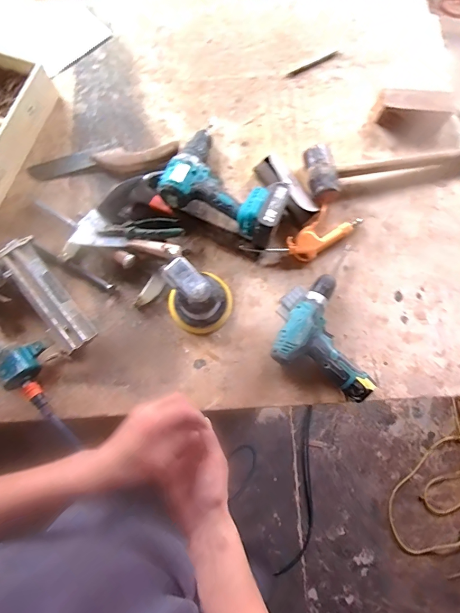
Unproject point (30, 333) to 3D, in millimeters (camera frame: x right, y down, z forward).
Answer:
(-369, 50, 687)

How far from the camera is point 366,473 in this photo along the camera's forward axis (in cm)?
142.2

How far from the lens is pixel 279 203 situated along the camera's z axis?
2.218ft

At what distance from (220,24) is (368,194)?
0.517 meters

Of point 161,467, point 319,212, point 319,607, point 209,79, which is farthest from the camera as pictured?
point 319,607

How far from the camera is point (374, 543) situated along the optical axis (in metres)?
1.356

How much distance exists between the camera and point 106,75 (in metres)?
0.832

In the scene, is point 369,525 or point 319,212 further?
point 369,525

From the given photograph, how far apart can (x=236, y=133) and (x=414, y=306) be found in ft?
1.679

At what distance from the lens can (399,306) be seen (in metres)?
0.715

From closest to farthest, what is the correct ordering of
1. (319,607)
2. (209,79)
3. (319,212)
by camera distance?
1. (319,212)
2. (209,79)
3. (319,607)

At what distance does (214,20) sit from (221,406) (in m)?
0.848

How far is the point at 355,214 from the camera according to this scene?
771 mm

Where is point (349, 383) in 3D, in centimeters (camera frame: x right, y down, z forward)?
(20.6, 13.3, 63.8)

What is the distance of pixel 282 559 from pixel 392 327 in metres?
1.072

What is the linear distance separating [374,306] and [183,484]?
0.469m

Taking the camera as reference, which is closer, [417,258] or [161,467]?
[161,467]

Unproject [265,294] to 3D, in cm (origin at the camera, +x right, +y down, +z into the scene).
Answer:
(6.8, -2.3, 71.7)

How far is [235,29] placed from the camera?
0.851m

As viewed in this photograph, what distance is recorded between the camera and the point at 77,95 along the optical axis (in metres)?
0.816

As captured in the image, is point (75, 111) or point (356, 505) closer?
point (75, 111)

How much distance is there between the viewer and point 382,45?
33.84 inches

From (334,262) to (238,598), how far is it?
1.833 feet
